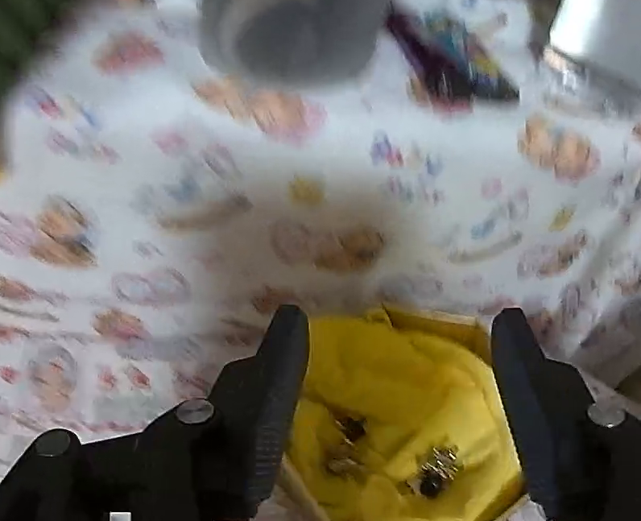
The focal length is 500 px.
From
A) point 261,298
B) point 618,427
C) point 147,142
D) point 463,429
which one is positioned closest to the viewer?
point 618,427

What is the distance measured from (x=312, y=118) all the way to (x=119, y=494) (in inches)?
5.52

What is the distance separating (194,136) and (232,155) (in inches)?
0.63

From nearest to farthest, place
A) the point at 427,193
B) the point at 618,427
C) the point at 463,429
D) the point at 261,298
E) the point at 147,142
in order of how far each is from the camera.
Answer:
the point at 618,427 → the point at 147,142 → the point at 427,193 → the point at 463,429 → the point at 261,298

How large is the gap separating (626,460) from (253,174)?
157mm

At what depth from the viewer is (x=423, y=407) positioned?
229mm

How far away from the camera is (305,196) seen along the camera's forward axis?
0.645 feet

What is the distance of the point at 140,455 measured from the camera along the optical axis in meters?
0.081

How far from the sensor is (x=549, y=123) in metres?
0.198

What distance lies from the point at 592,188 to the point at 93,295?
0.249m

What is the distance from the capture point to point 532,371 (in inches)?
3.63

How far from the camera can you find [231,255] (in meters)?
0.220

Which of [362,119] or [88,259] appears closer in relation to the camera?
[362,119]

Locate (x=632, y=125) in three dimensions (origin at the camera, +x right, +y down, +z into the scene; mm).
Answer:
(161, -67, 212)

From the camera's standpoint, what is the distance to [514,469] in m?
0.192

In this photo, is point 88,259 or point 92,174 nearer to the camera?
point 92,174

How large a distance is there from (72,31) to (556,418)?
0.233 m

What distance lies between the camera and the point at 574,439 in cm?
7.5

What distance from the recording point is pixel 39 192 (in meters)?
0.173

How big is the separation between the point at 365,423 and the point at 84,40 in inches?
8.48

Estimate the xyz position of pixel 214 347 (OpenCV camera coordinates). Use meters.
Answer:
(-0.058, 0.048, 0.263)

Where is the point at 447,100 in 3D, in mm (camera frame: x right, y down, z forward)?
(52, -67, 194)
